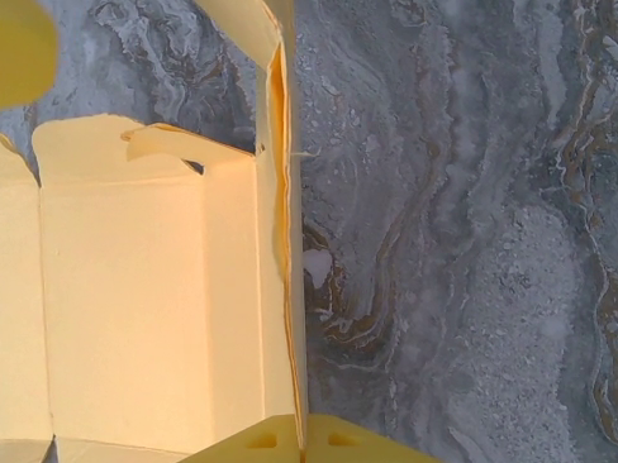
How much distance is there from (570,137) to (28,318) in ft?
1.021

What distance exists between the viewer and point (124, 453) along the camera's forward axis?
0.246m

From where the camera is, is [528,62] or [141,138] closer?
[141,138]

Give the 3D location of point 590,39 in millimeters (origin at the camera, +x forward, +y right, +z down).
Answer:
(283, 158, -107)

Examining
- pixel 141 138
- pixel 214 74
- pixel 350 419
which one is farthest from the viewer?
pixel 214 74

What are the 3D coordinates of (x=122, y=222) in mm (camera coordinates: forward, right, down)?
(249, -95, -5)

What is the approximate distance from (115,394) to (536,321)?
8.69 inches

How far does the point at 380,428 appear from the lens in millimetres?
253

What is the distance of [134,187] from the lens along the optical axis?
250 mm

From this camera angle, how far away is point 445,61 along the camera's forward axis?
29.0 centimetres

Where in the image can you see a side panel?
(281, 240)

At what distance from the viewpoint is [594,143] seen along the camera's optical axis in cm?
27.1

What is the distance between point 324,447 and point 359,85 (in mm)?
247

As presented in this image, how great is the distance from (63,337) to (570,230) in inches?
10.80

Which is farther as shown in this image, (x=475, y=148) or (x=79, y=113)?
(x=79, y=113)

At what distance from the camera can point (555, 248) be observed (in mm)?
262

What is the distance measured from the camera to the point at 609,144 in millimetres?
270

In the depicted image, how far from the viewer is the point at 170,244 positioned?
0.802 ft
